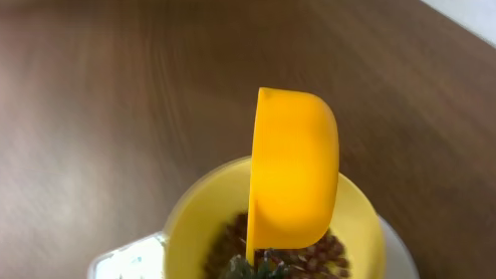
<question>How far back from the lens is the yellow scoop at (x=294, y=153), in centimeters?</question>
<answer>The depth is 10.7 cm.</answer>
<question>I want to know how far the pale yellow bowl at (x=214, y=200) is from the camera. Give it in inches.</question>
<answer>I'd say 8.5 in.</answer>
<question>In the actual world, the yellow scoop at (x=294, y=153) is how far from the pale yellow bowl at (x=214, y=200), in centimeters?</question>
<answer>Looks like 12.0 cm.</answer>
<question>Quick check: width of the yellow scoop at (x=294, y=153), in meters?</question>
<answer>Roughly 0.029 m.</answer>
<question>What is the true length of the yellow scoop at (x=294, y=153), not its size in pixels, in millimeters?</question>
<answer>Roughly 56 mm at its longest.</answer>
